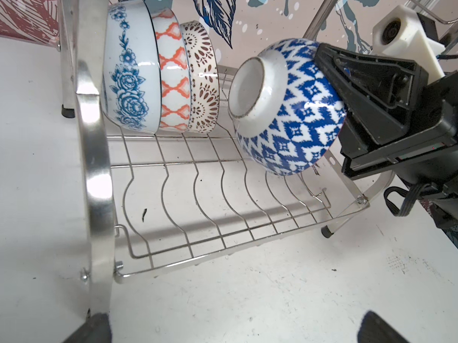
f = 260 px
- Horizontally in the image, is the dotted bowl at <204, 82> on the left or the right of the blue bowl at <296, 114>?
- left
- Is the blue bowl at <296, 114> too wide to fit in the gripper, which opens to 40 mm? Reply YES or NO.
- YES
